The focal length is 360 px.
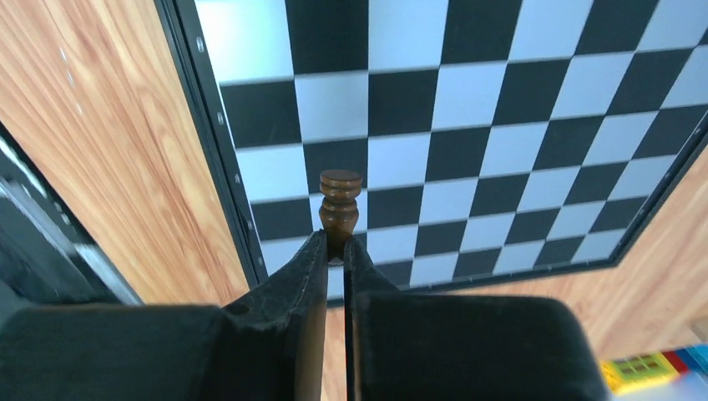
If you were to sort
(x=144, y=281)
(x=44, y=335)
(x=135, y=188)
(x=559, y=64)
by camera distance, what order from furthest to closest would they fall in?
(x=144, y=281), (x=135, y=188), (x=559, y=64), (x=44, y=335)

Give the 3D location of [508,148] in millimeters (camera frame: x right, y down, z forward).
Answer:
(95, -30, 215)

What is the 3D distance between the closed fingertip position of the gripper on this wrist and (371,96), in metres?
0.08

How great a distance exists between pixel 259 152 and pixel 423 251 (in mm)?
140

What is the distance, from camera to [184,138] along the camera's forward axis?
20.3cm

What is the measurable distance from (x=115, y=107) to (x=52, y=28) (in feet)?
0.13

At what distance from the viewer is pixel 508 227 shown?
261 mm

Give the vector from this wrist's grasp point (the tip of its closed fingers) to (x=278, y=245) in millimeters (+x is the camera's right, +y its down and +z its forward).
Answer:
(-42, 13, 90)

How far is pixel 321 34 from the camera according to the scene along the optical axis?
158 mm

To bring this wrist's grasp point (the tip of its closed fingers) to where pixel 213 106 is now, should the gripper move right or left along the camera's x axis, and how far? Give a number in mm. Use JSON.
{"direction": "left", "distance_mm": 60}

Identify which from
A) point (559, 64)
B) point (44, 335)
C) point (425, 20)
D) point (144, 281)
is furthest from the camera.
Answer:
point (144, 281)

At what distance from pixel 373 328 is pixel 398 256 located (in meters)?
0.24

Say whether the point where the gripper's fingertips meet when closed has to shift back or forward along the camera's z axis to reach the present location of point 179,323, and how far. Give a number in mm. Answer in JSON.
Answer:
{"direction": "back", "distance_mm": 117}

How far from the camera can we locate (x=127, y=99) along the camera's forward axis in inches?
7.24

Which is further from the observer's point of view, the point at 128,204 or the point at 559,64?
the point at 128,204

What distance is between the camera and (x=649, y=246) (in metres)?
0.35

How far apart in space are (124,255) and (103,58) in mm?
141

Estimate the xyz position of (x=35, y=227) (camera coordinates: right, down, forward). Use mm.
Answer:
(-200, 19, 226)

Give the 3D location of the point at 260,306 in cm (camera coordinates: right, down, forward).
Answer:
(-1.9, 2.3, 7.6)

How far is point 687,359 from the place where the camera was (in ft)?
1.84

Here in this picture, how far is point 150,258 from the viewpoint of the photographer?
258mm

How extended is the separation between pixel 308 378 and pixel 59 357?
49 millimetres

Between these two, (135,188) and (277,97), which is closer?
(277,97)

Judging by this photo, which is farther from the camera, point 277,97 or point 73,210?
point 73,210

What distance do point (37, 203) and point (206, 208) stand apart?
97mm

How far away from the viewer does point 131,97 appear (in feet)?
0.60

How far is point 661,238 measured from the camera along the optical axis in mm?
339
